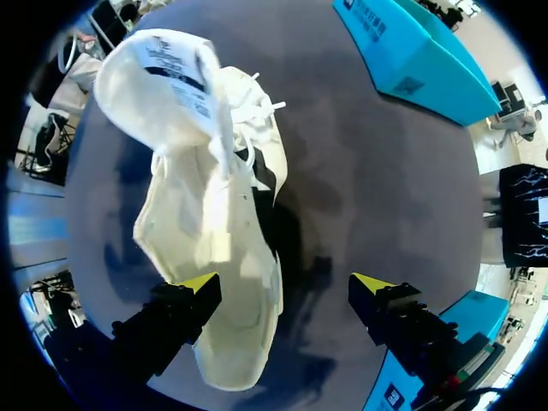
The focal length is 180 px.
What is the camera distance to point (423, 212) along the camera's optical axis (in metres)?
0.214

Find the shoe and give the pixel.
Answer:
(210, 241)

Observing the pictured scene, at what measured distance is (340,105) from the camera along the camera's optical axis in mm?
206

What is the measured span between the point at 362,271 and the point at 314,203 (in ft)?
0.344

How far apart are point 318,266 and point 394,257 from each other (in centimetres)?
11.0

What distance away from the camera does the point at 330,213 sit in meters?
0.200

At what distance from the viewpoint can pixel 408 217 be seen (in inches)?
8.28

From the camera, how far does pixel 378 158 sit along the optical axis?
20.8cm

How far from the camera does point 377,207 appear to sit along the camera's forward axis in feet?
0.675

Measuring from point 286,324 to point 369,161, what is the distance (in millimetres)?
230

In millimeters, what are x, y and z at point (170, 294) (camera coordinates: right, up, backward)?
(-54, -40, -65)

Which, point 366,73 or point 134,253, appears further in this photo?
point 366,73

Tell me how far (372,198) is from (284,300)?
0.163 metres

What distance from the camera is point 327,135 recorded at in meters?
0.202

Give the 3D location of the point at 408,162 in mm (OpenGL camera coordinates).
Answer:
(180, 71, -213)

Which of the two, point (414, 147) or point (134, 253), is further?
point (414, 147)

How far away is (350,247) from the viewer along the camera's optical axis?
201mm

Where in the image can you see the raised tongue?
(163, 81)
